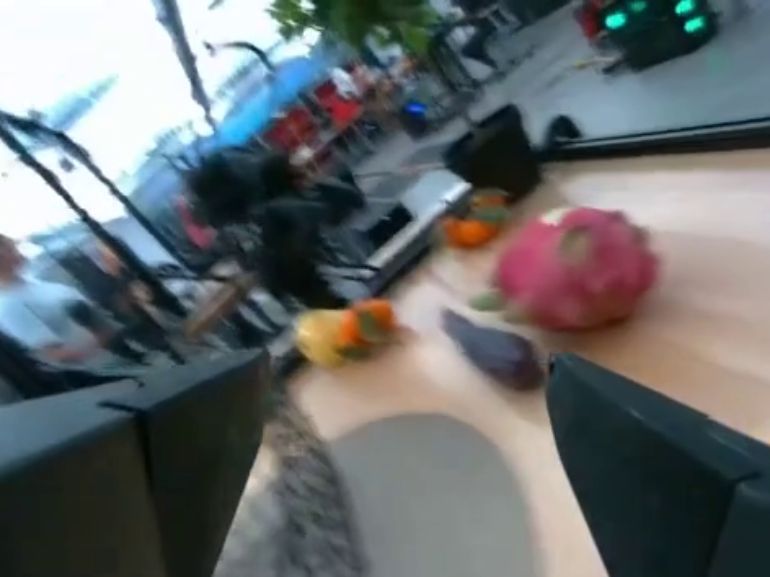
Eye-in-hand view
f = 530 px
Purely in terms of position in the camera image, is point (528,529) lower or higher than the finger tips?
Lower

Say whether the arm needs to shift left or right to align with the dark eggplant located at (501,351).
Right

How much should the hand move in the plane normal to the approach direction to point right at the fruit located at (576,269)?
5.6 inches to the right, 2.2 inches down

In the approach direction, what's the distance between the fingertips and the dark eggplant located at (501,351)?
10.9 inches

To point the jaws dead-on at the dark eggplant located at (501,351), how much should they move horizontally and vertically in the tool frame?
4.1 inches to the right, 5.1 inches down

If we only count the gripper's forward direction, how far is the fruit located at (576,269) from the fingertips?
9.9 inches

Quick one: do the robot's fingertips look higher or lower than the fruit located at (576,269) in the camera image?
Lower

